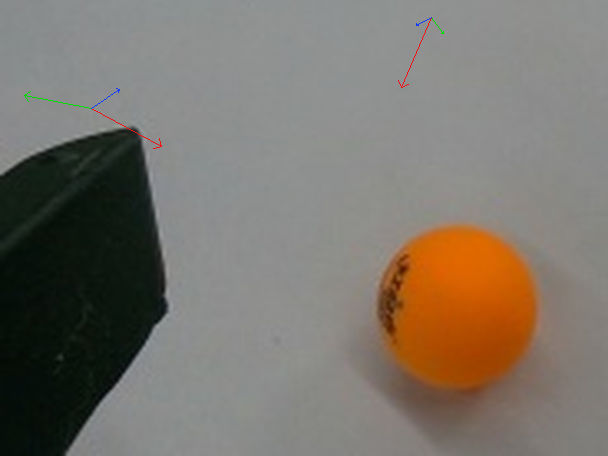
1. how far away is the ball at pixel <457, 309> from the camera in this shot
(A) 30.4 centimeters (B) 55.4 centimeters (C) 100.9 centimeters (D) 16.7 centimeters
D
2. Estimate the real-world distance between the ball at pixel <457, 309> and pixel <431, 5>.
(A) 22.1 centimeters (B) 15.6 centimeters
B
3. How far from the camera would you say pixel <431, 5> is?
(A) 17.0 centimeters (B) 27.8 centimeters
B
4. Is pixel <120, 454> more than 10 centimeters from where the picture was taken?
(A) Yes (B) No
A
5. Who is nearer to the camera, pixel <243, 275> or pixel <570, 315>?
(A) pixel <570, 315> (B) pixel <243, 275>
A
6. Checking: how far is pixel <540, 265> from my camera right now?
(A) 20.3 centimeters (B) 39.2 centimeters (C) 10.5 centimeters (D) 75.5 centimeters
A
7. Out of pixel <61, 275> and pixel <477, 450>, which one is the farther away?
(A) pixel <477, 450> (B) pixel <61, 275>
A
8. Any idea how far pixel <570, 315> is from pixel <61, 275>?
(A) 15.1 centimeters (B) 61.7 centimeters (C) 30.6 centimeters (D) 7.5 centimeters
A
